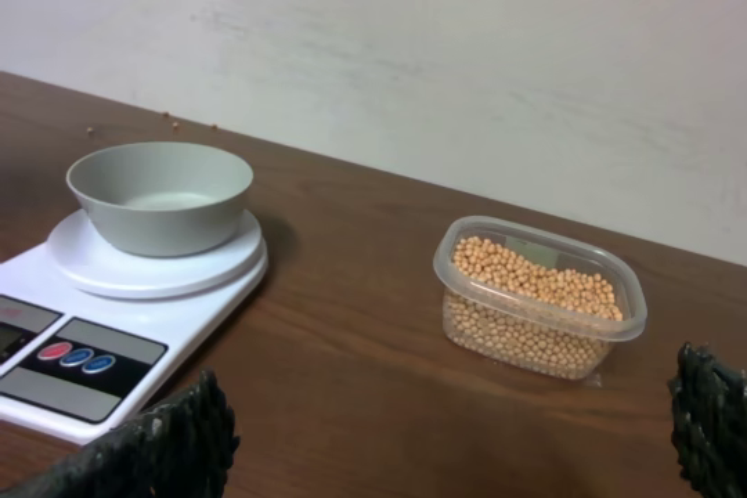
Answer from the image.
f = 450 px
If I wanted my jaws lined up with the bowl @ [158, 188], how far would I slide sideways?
Roughly 239mm to the left.
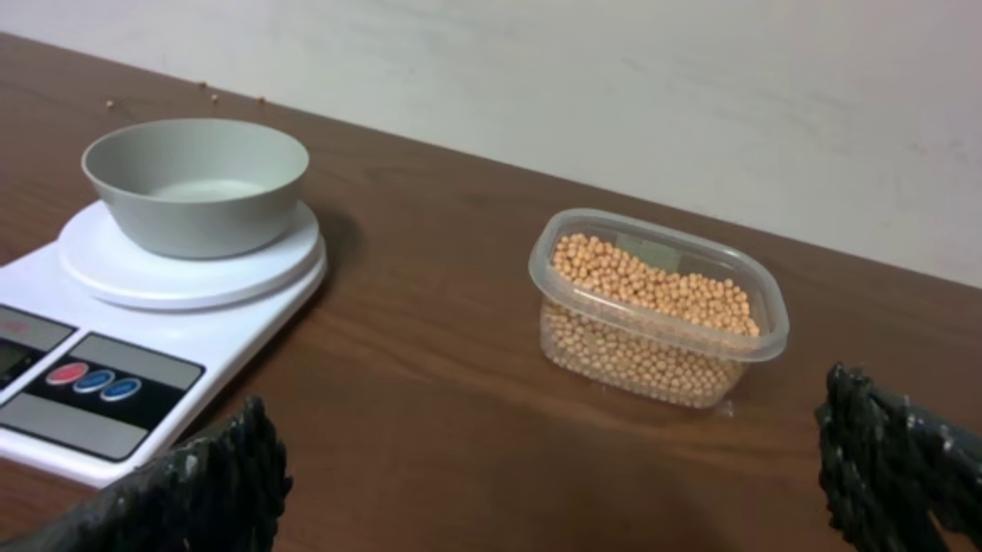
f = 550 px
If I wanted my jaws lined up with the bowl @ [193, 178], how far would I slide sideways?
Roughly 238mm to the left.
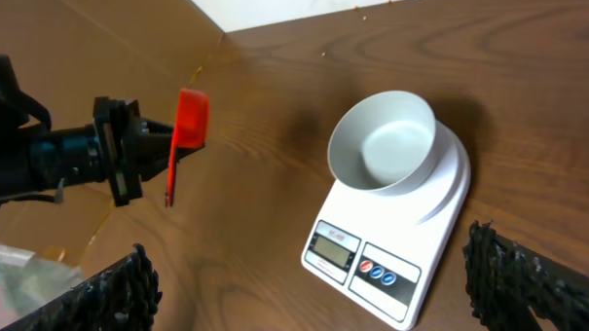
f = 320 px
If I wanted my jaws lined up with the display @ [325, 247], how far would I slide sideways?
Roughly 30mm to the right.
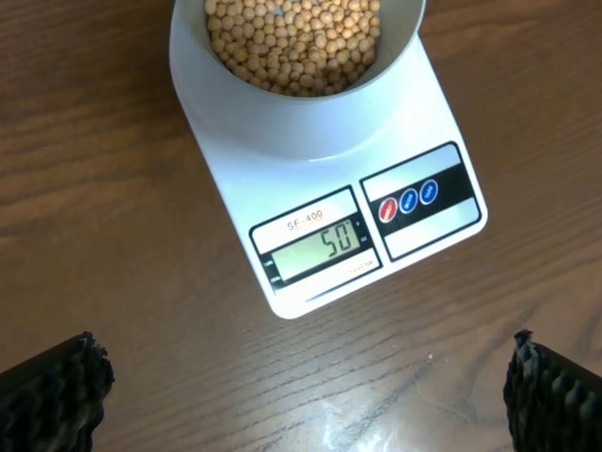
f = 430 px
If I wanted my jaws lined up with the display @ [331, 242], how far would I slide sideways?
Roughly 14mm to the right.
